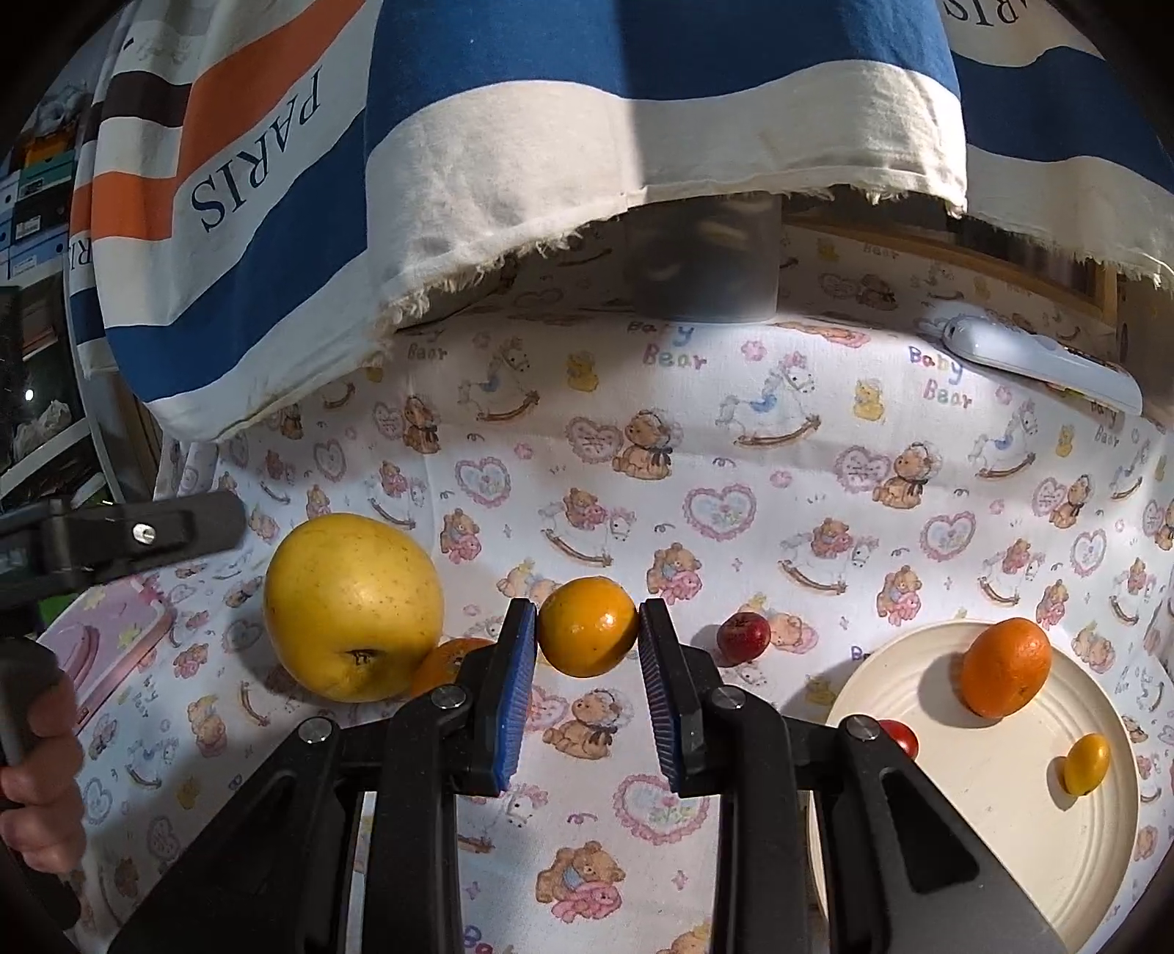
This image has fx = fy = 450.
Is the breadth of the small orange fruit located at (588,624) smaller than 60 millimetres? (yes/no)
Yes.
which of the small orange fruit located at (588,624) and the teddy-bear print cloth located at (817,472) does the camera see from farther away
The teddy-bear print cloth.
Could you work out the distance between the teddy-bear print cloth located at (817,472) and the small orange fruit located at (588,624)?
142 millimetres.
